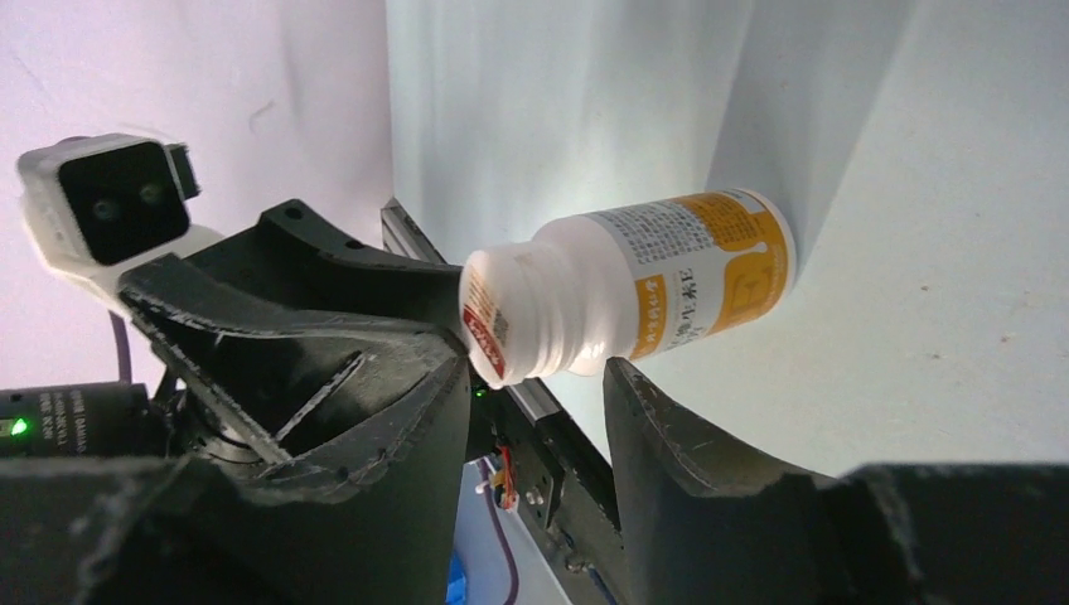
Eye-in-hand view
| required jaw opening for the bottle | 1.8 inches |
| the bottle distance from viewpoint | 6.2 inches |
